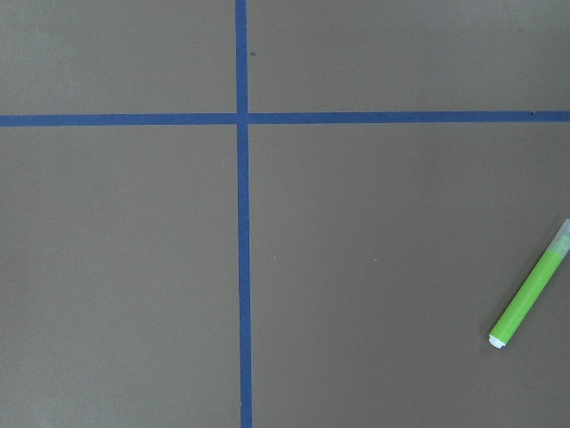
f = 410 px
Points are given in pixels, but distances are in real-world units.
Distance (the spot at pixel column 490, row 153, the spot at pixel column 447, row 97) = 65 mm
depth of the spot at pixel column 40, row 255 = 372 mm
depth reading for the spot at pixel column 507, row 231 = 381 mm
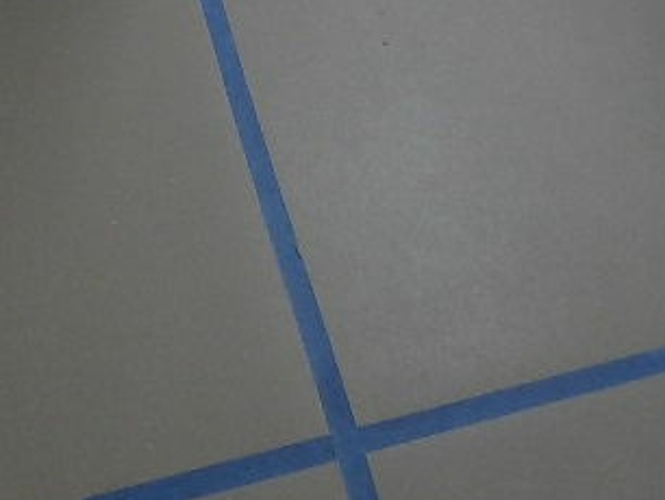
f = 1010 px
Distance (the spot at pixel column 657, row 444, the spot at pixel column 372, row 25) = 234 mm
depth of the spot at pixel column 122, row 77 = 455 mm
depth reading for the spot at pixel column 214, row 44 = 468 mm
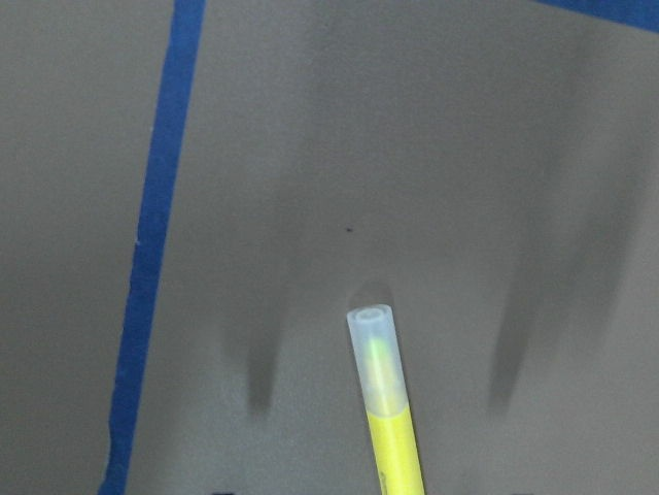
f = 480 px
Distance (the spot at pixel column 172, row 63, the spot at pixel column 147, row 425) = 130 mm
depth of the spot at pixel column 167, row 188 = 162 mm
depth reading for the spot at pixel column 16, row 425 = 177 mm
